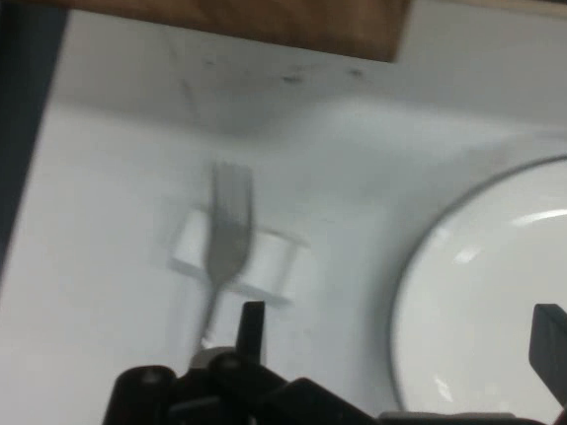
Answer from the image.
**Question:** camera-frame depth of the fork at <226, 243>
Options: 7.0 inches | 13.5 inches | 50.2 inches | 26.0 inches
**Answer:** 13.5 inches

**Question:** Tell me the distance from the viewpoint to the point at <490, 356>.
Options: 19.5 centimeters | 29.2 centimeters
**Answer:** 29.2 centimeters

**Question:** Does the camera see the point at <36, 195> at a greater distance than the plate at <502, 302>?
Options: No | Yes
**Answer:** Yes

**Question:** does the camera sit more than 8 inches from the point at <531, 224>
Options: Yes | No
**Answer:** Yes

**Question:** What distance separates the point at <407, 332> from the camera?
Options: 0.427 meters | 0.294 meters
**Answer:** 0.294 meters

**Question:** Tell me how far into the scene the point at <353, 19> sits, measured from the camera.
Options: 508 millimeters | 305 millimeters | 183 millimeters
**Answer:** 305 millimeters

